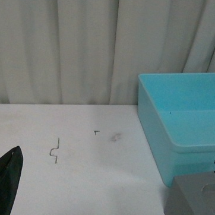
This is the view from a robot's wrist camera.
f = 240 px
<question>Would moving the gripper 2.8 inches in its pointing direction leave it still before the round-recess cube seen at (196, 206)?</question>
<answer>Yes</answer>
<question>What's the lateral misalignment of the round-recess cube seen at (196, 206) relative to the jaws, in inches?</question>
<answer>4.5 inches right</answer>
